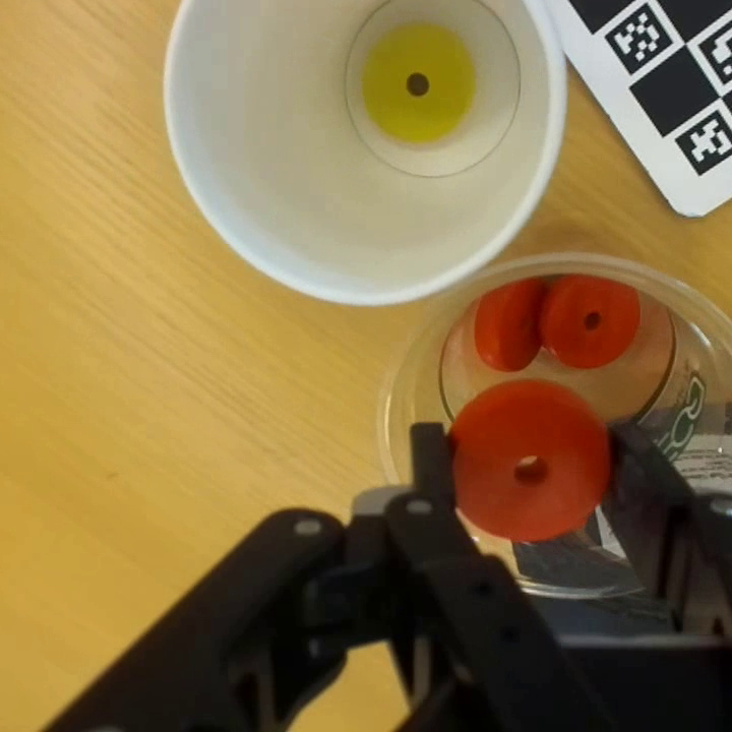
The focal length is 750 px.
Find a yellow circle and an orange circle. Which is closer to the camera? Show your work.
Yellow circle: at (419, 72), depth ≈ 24.8 cm
Orange circle: at (528, 433), depth ≈ 16.1 cm
Comparison: 16.1 < 24.8
Closer to the camera: orange circle
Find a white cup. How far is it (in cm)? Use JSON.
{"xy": [365, 179], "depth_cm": 25.5}
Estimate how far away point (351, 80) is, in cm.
25.5
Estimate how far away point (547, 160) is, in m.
0.157
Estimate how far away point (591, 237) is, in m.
0.269
